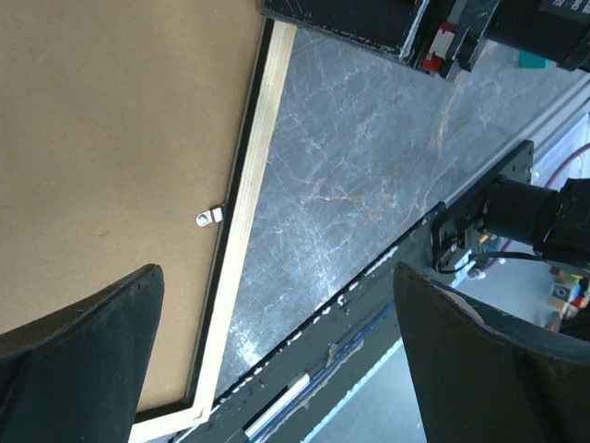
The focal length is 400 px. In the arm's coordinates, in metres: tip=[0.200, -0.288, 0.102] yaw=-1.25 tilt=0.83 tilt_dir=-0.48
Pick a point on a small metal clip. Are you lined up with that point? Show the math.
Small metal clip: at (208, 217)
Going straight down, the gripper lands at: (180, 216)
Error right in the picture: about 0.016 m
Error up in the picture: about -0.003 m
Picture right, in the arm's axes = (cos(yaw), sin(yaw)) = (cos(-1.25), sin(-1.25)) = (0.315, -0.949)
Picture up, in the arm's axes = (-sin(yaw), cos(yaw)) = (0.949, 0.315)
Move = error right * picture right + error up * picture up = 0.016 * (0.315, -0.949) + (-0.003) * (0.949, 0.315) = (0.002, -0.016) m
New position = tip + move = (0.200, -0.288) + (0.002, -0.016) = (0.202, -0.304) m
Length of the move = sqrt(0.002^2 + (-0.016)^2) = 0.016 m
Lined up (within 0.02 m)? 0.016 < 0.02, so yes
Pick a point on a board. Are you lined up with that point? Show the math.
Board: at (67, 105)
Going straight down, the gripper lands at: (180, 216)
Error right in the picture: about -0.046 m
Error up in the picture: about 0.059 m
Picture right, in the arm's axes = (cos(yaw), sin(yaw)) = (cos(-1.25), sin(-1.25)) = (0.315, -0.949)
Picture up, in the arm's axes = (-sin(yaw), cos(yaw)) = (0.949, 0.315)
Move = error right * picture right + error up * picture up = -0.046 * (0.315, -0.949) + 0.059 * (0.949, 0.315) = (0.042, 0.062) m
New position = tip + move = (0.200, -0.288) + (0.042, 0.062) = (0.242, -0.226) m
Length of the move = sqrt(0.042^2 + 0.062^2) = 0.075 m
Lined up (within 0.02 m)? 0.075 >= 0.02, so no
